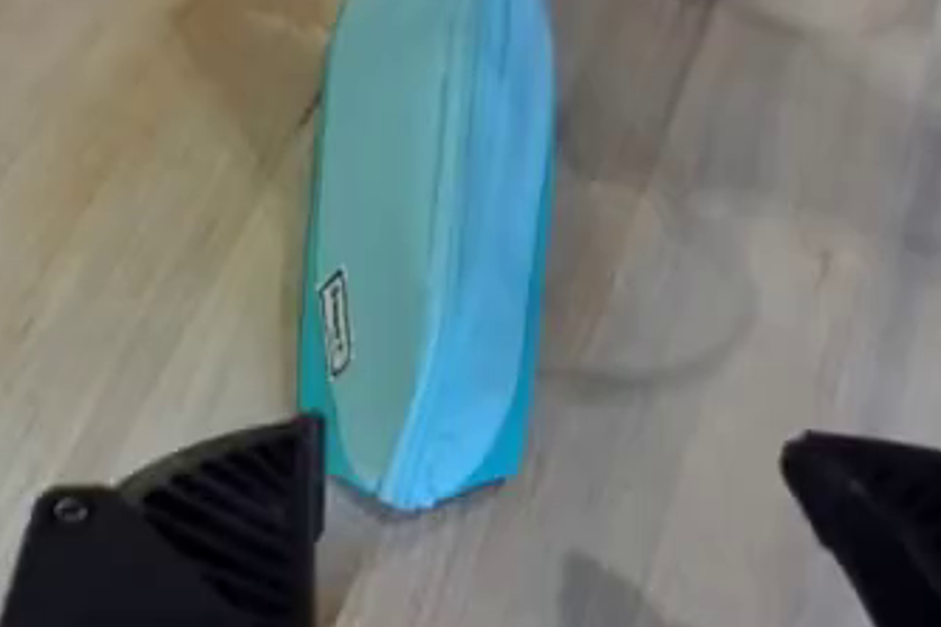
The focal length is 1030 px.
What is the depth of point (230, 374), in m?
0.366
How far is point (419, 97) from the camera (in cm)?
31.0
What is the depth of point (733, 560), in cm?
35.1
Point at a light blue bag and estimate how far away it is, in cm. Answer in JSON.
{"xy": [439, 77], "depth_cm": 30.7}
